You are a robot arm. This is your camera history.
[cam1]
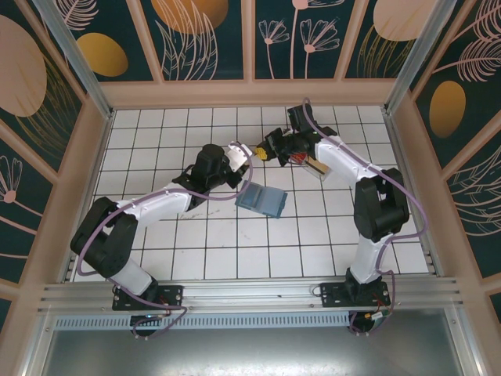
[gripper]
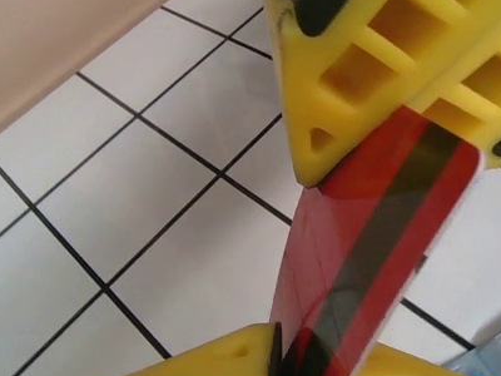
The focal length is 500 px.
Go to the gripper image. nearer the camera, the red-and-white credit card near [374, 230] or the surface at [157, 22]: The red-and-white credit card near [374, 230]
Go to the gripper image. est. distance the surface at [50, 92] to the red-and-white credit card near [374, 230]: 43.3 cm
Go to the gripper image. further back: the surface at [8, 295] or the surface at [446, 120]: The surface at [8, 295]
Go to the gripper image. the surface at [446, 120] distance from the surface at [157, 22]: 41.0 cm
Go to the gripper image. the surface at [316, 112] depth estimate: 8.3 cm
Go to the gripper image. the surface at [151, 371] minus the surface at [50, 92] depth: -36.9 cm
